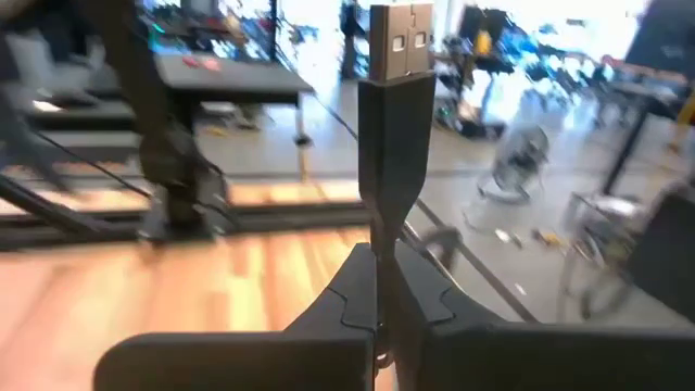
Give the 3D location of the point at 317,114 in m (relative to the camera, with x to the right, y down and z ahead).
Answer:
(-0.362, -1.111, 4.658)

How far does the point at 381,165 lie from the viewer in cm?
9.3

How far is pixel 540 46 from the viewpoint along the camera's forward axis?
4.40 meters

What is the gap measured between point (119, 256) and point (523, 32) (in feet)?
16.64

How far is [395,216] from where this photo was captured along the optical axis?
0.10 meters

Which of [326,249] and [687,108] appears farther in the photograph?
[687,108]

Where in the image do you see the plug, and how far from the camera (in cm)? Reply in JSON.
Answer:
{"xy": [395, 43], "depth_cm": 8.3}

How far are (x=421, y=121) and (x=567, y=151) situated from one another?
16.036 feet

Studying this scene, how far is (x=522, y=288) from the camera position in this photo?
192.4 cm

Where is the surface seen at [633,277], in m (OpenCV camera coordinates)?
(1.674, 0.456, 2.023)

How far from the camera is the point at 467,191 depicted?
296.6 centimetres

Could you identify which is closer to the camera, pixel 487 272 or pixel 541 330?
pixel 541 330

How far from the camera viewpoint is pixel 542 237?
7.932 feet

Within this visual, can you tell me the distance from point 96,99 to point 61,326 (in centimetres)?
73.7

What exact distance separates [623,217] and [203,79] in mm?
2793

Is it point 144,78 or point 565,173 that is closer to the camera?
point 144,78

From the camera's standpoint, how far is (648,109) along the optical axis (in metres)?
2.31

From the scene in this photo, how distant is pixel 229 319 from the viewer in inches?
17.02
